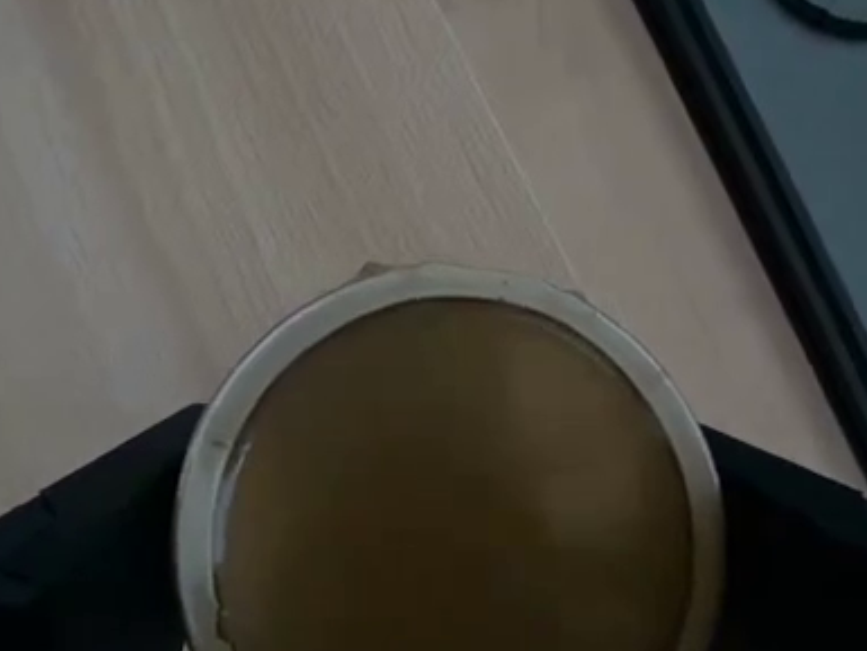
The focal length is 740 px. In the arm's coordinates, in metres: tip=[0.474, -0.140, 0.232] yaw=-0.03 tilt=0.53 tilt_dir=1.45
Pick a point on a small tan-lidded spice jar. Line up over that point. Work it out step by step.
Small tan-lidded spice jar: at (451, 487)
Where the gripper would land: (421, 428)
Offset right in the picture ~ -0.001 m
Offset up in the picture ~ -0.006 m
Picture right, in the arm's axes = (cos(yaw), sin(yaw)) = (cos(-0.03), sin(-0.03)) = (1.000, -0.030)
Picture up, in the arm's axes = (-sin(yaw), cos(yaw)) = (0.030, 1.000)
Move = offset right * picture right + offset up * picture up = -0.001 * (1.000, -0.030) + (-0.006) * (0.030, 1.000) = (-0.001, -0.006) m
Target = tip + move = (0.474, -0.140) + (-0.001, -0.006) = (0.473, -0.146) m
Distance to move = sqrt((-0.001)**2 + (-0.006)**2) = 0.006 m
Already lined up (within 0.02 m)? 0.006 < 0.02, so yes
